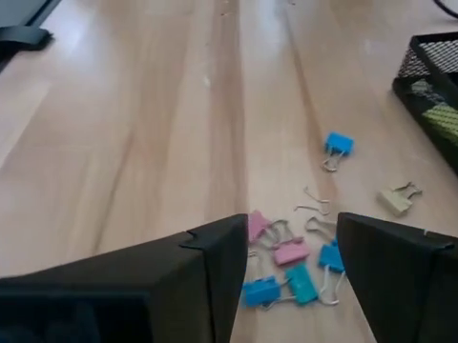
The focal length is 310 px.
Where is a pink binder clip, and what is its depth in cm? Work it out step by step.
Location: (292, 251)
Edge pixels: (281, 220), (293, 261)
Size in pixels = √((293 - 281)² + (261 - 220)²) = 43 px
Real size ≈ 2.2 cm
Distance from the camera = focal length · real size / size in pixels = 310 · 2.2 / 43 = 15.9 cm
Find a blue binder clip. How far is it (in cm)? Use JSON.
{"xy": [339, 143], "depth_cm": 18.8}
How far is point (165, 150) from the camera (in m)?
0.188
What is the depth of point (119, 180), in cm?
17.3
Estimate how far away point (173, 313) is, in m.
0.050
